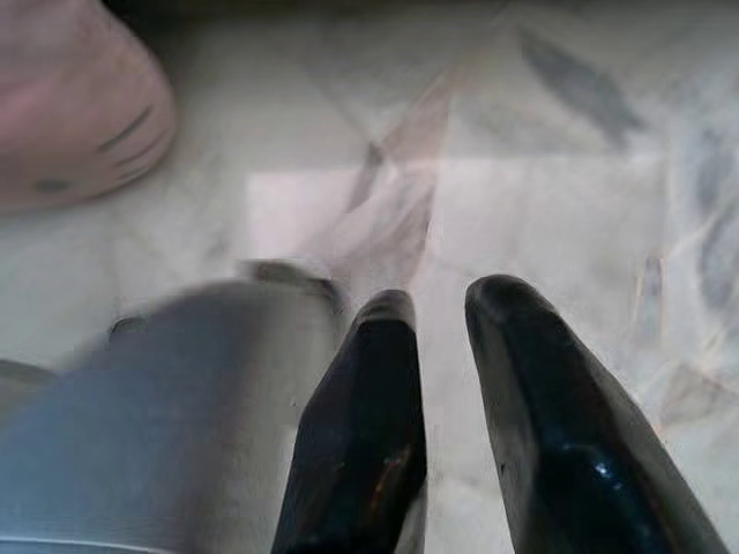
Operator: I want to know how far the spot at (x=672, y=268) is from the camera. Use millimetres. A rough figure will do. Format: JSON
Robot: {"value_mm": 688}
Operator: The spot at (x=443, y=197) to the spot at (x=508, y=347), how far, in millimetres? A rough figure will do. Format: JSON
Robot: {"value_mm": 600}
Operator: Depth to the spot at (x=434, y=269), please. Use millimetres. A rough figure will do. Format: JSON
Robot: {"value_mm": 658}
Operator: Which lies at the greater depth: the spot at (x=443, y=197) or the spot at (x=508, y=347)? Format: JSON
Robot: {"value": "spot at (x=443, y=197)"}
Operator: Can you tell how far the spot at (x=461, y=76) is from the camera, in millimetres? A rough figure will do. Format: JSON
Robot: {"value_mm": 665}
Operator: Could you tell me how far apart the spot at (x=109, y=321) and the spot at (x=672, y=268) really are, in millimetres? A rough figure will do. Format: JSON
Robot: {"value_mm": 813}
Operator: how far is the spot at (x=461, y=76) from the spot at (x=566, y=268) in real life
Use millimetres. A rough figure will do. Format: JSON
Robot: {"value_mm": 316}
